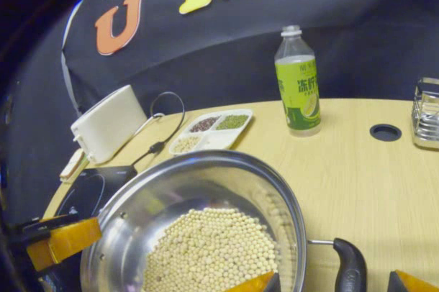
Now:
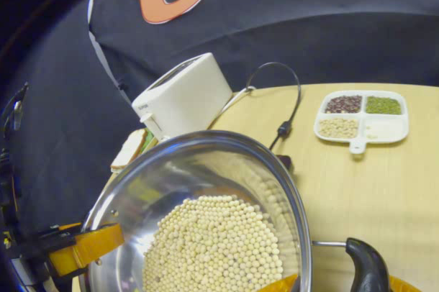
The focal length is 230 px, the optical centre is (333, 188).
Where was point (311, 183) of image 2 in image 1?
hidden
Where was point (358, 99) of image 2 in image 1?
[216, 119]
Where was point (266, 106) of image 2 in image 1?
[161, 129]
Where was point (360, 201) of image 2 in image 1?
hidden
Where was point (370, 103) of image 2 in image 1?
[225, 121]
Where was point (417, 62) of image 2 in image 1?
hidden
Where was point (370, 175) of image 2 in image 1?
hidden
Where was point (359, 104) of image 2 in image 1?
[213, 123]
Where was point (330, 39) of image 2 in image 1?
[220, 67]
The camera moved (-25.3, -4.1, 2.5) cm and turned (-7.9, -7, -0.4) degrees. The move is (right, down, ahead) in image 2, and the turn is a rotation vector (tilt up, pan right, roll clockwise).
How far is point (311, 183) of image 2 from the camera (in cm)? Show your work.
Same point in image 1: hidden, so can't triangulate
Depth ≈ 33.4 cm
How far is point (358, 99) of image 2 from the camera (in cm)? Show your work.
Same point in image 1: (216, 119)
Lens distortion: too large to triangulate
Depth ≈ 42.2 cm
